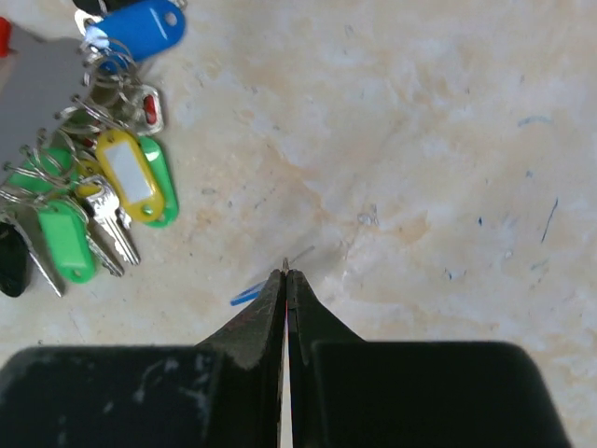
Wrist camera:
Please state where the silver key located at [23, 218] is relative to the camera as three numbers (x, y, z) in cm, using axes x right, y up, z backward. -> (-14.6, 0.4, -19.3)
